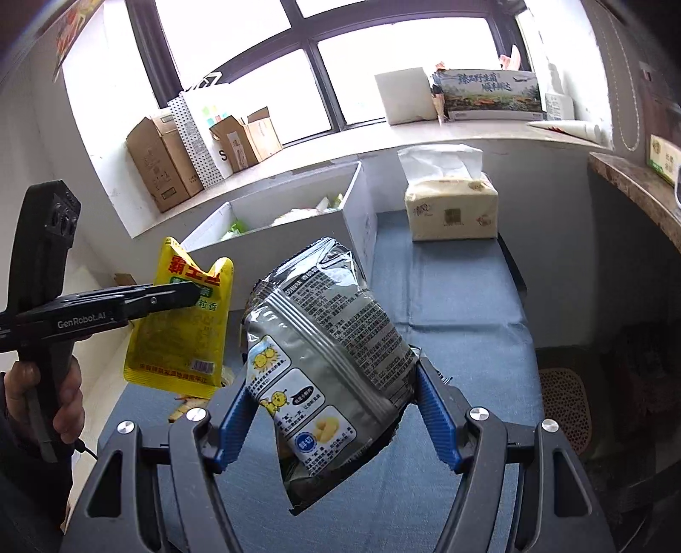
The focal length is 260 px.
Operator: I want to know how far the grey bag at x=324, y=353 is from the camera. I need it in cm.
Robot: 9.4
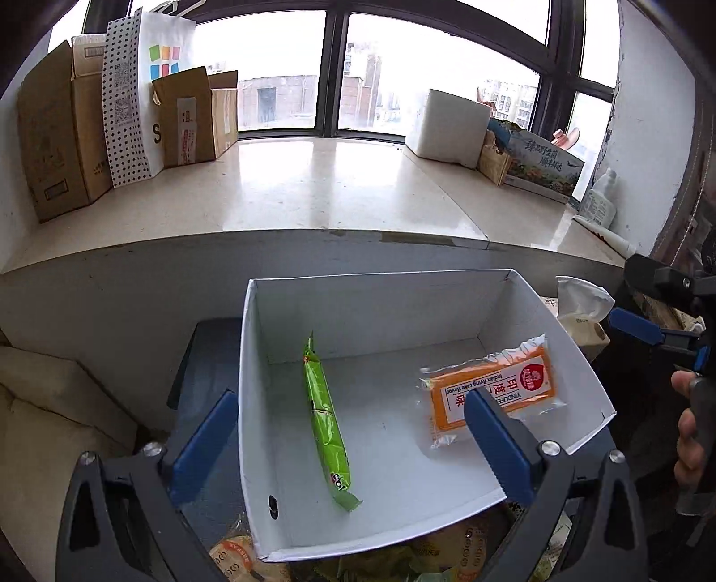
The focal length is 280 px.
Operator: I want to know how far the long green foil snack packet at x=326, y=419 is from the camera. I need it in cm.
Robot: 18.8
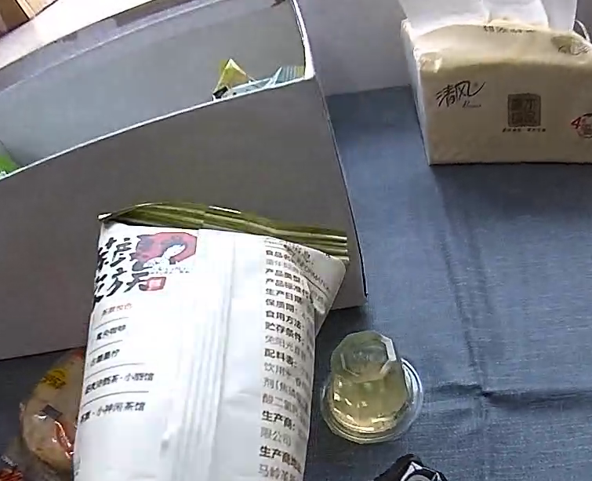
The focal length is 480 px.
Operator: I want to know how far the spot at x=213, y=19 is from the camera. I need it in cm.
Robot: 33.2
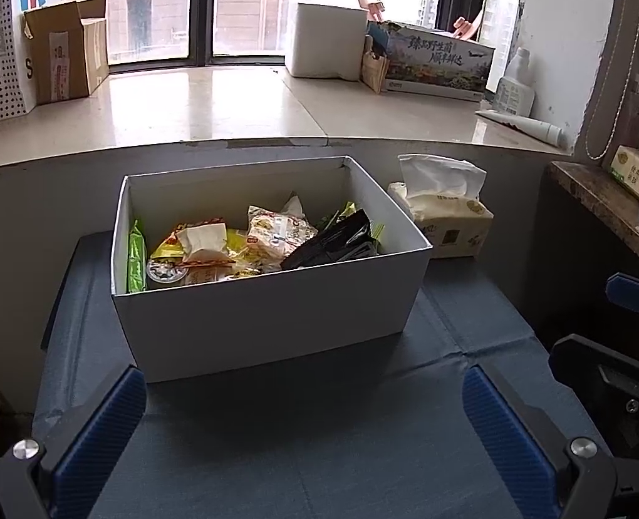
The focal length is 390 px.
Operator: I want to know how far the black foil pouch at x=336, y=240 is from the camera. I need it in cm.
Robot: 34.1
